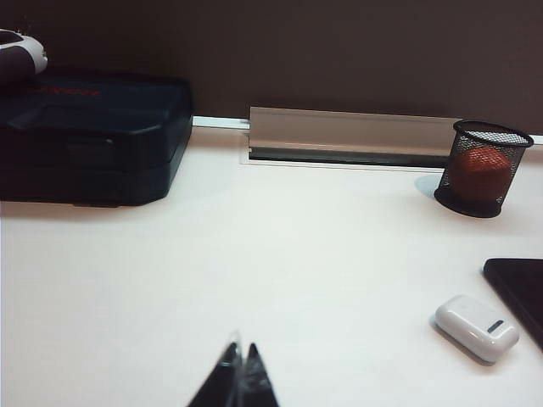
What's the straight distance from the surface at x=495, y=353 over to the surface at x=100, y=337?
about 11.2 in

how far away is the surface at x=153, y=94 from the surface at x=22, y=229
about 9.2 in

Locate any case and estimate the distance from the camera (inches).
x=477, y=328, 11.4 in

